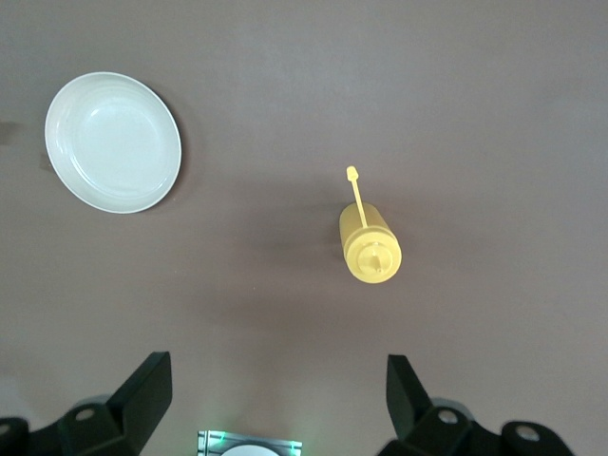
Where does the yellow plastic squeeze bottle at (372,251) sit laterally compared with the fingertips (millimeters)?
86 millimetres right, more or less.
After going 400 millimetres forward, am I still short of the yellow plastic squeeze bottle at (372,251)? True or false?
False.
